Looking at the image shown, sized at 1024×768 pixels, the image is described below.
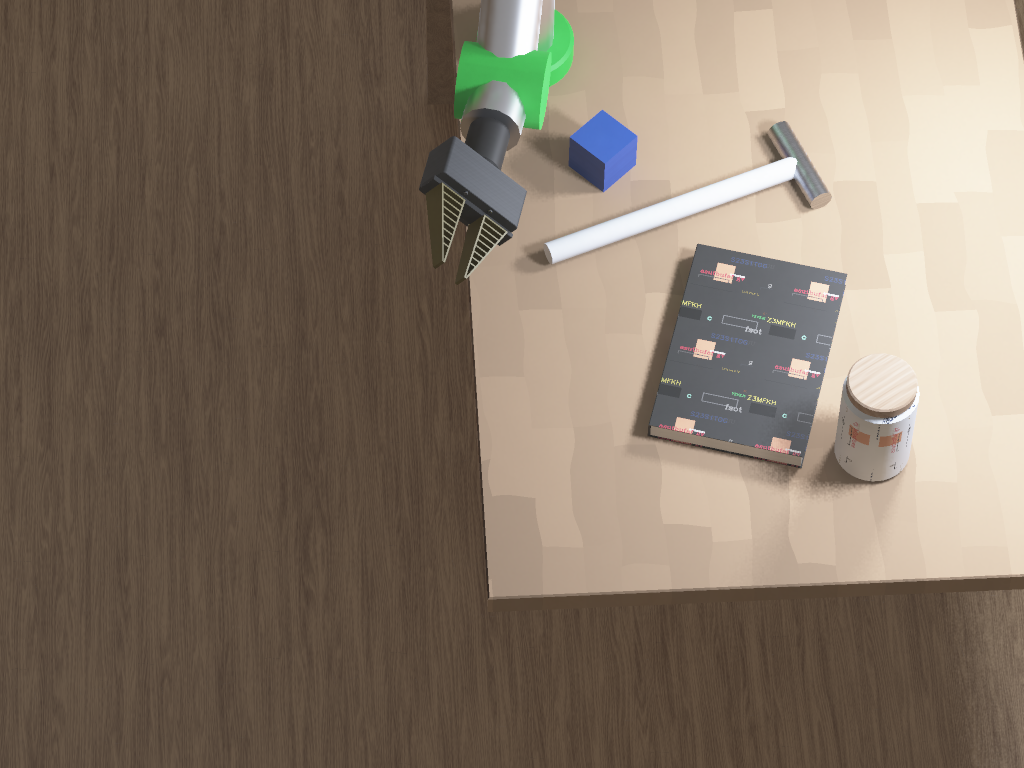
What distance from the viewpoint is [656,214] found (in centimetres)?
456.6

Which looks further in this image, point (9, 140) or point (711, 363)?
point (9, 140)

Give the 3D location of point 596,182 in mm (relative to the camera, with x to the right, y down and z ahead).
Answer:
(95, -226, 4610)

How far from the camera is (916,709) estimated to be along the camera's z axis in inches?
202.60

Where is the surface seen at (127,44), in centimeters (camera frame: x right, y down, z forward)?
(-53.6, -47.4, 572.4)

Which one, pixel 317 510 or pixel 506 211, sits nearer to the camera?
pixel 506 211

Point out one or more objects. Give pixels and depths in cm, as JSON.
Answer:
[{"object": "book", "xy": [748, 355], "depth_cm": 446.3}, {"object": "hammer", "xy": [704, 198], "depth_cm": 458.0}]

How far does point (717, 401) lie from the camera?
14.532 ft

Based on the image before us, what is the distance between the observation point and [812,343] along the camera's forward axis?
4.473m

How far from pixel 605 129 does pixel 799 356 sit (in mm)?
354

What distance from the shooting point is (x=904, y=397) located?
14.098 ft

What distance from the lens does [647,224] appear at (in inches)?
179.72

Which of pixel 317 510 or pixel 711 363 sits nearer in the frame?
pixel 711 363

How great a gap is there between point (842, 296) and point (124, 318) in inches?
50.43

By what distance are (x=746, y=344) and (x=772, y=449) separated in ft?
0.454

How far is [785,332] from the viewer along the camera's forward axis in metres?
4.481

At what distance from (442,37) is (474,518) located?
0.692m

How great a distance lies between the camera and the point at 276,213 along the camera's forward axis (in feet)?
18.255
